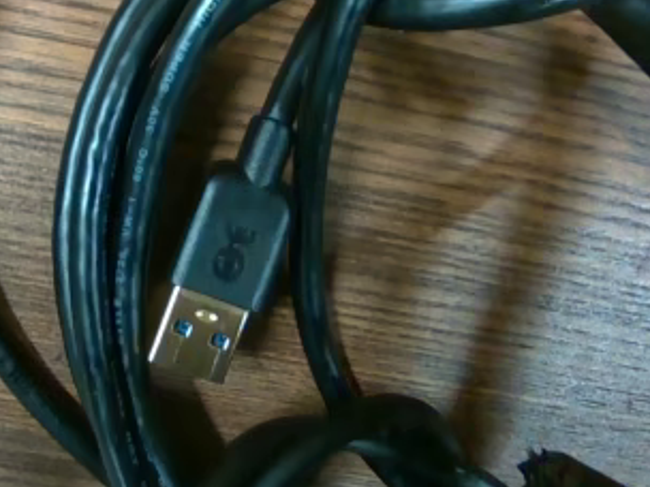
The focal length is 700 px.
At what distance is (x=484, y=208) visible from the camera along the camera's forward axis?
5.14 inches

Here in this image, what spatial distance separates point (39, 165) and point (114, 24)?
0.029 metres

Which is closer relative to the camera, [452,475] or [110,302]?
[110,302]

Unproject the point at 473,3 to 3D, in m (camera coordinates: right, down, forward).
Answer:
(0.018, -0.030, 0.090)

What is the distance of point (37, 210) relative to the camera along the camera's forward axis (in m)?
0.110

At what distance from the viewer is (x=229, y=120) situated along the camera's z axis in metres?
0.116

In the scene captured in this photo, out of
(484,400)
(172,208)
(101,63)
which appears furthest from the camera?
(484,400)

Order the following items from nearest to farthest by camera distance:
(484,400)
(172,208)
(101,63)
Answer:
1. (101,63)
2. (172,208)
3. (484,400)

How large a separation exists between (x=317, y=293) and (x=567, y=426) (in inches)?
2.30

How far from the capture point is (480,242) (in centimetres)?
13.1

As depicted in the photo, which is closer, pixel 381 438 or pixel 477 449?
pixel 381 438

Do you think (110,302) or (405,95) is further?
(405,95)

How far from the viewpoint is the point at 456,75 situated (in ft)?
0.415

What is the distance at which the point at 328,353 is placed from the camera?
0.119 m

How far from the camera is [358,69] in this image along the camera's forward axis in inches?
4.79

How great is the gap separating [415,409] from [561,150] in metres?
0.054

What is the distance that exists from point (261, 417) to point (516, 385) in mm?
48

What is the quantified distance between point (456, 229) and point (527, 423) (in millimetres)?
40

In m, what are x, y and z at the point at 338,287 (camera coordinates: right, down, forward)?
(0.002, 0.008, 0.125)

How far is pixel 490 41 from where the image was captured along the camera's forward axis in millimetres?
127

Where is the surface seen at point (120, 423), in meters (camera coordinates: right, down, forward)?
(-0.030, 0.027, 0.100)

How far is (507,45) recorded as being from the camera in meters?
0.128

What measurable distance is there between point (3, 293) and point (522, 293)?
0.092 metres
